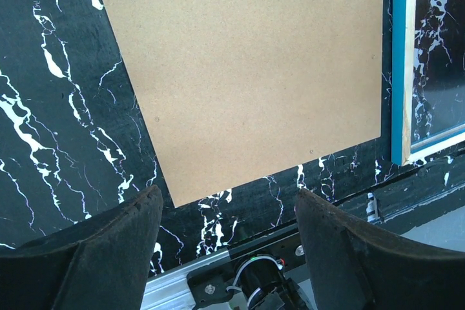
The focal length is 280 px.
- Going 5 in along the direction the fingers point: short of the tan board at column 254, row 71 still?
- yes
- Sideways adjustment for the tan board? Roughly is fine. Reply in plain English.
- With respect to the gripper tips, the lateral displacement of the tan board is 1 in right.
